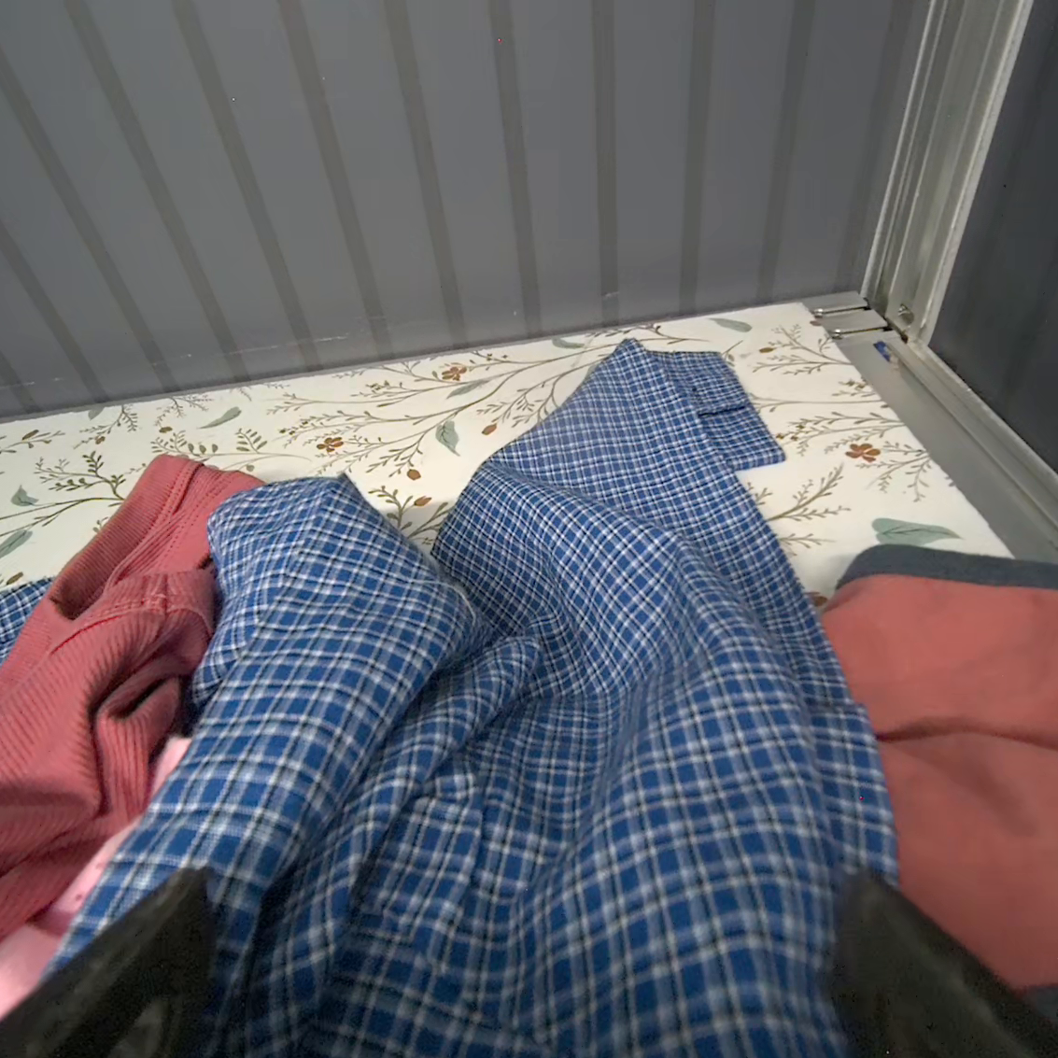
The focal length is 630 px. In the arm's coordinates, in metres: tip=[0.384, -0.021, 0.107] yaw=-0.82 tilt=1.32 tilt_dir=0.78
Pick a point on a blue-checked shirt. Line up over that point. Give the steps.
Blue-checked shirt: at (524, 799)
Going straight down, the gripper lands at: (530, 953)
Error right in the picture ~ -0.003 m
Error up in the picture ~ 0.034 m
Picture right, in the arm's axes = (cos(yaw), sin(yaw)) = (cos(-0.82), sin(-0.82)) = (0.682, -0.731)
Picture up, in the arm's axes = (-sin(yaw), cos(yaw)) = (0.731, 0.682)
Move = error right * picture right + error up * picture up = -0.003 * (0.682, -0.731) + 0.034 * (0.731, 0.682) = (0.023, 0.025) m
Goal = tip + move = (0.384, -0.021) + (0.023, 0.025) = (0.407, 0.004) m
Distance to move = sqrt(0.023**2 + 0.025**2) = 0.034 m
Lined up before the move (within 0.02 m)? 0.034 >= 0.02, so no
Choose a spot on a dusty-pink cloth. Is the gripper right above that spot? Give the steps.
Dusty-pink cloth: at (1, 978)
Going straight down, the gripper lands at: (530, 953)
Error right in the picture ~ -0.091 m
Error up in the picture ~ -0.002 m
Picture right, in the arm's axes = (cos(yaw), sin(yaw)) = (cos(-0.82), sin(-0.82)) = (0.682, -0.731)
Picture up, in the arm's axes = (-sin(yaw), cos(yaw)) = (0.731, 0.682)
Move = error right * picture right + error up * picture up = -0.091 * (0.682, -0.731) + (-0.002) * (0.731, 0.682) = (-0.064, 0.065) m
Goal = tip + move = (0.384, -0.021) + (-0.064, 0.065) = (0.320, 0.044) m
Distance to move = sqrt((-0.064)**2 + 0.065**2) = 0.091 m
Lined up (within 0.02 m)? 0.091 >= 0.02, so no
